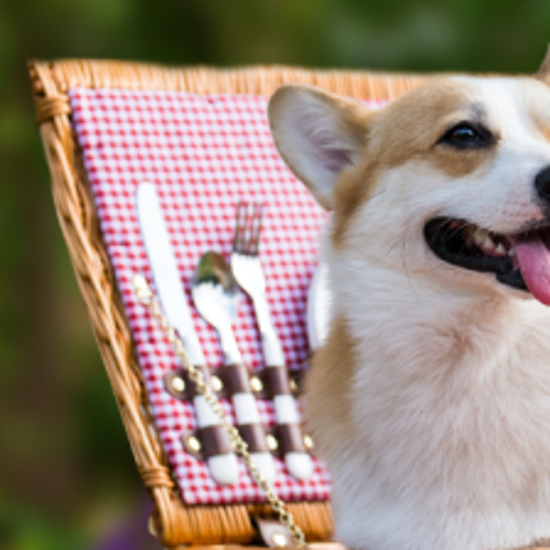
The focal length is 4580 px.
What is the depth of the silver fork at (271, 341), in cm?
306.4
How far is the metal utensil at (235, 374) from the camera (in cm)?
305.2
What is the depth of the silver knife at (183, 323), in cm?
303.7
